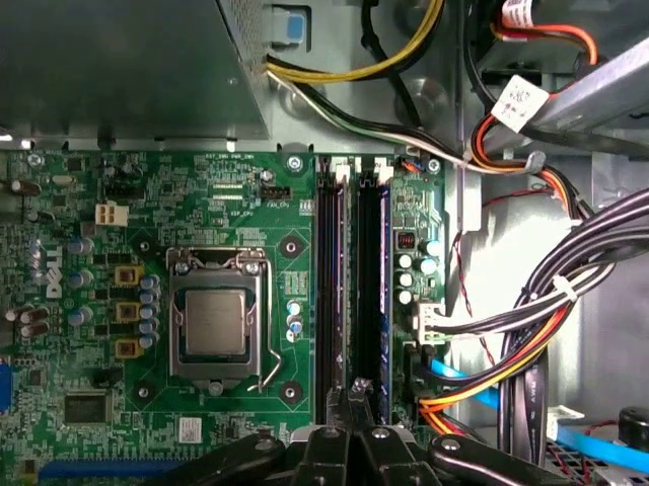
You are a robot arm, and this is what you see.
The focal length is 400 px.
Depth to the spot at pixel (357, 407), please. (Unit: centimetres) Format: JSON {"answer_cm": 13}
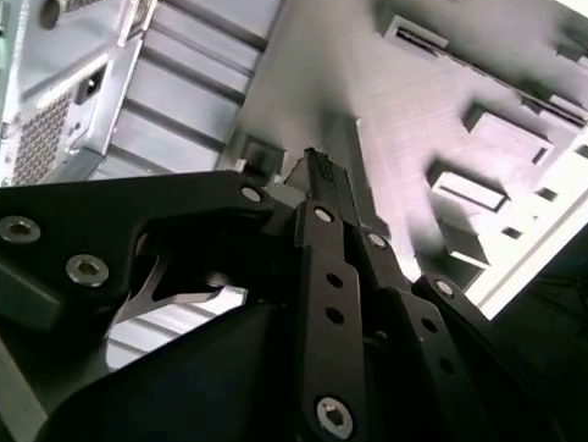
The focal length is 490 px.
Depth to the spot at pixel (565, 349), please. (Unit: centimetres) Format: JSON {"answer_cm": 154}
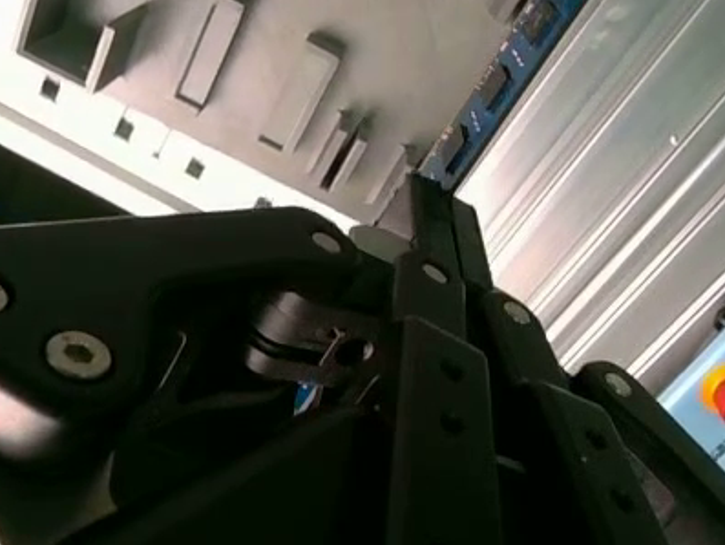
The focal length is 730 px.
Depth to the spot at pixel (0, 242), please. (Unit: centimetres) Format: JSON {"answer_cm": 8}
